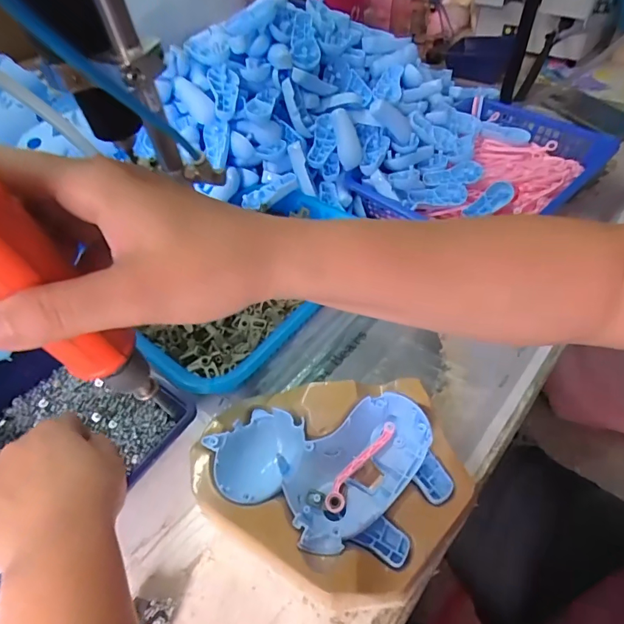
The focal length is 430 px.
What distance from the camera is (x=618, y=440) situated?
1041 mm

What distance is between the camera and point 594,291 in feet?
0.80

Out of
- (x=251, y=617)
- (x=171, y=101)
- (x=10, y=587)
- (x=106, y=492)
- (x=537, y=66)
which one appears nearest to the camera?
(x=10, y=587)

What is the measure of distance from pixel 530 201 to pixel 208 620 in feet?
1.72

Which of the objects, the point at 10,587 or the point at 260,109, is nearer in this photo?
the point at 10,587

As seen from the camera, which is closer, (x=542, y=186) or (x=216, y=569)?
(x=216, y=569)

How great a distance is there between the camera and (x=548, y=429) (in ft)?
3.54

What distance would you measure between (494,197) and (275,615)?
464 mm

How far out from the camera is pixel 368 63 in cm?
54.6

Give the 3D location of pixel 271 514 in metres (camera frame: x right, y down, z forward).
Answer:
(-0.027, 0.135, 0.285)

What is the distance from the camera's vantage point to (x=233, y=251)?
0.581 ft

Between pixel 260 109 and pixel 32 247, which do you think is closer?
pixel 32 247

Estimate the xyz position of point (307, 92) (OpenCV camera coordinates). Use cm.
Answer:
(-0.5, -25.8, 50.6)

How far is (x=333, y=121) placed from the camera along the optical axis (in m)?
0.50

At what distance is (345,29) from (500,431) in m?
0.50

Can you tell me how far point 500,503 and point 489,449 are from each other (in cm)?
12.9

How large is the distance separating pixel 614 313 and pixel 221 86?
1.461ft

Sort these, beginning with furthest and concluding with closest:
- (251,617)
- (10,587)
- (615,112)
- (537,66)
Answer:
(537,66) > (615,112) > (251,617) > (10,587)

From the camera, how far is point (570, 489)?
0.47 m

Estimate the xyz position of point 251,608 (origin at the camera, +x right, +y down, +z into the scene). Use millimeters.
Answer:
(-42, 207, 299)

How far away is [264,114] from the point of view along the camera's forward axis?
49.3 centimetres

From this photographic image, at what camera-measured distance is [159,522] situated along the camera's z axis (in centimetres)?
34.0

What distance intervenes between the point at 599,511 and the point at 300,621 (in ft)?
1.13
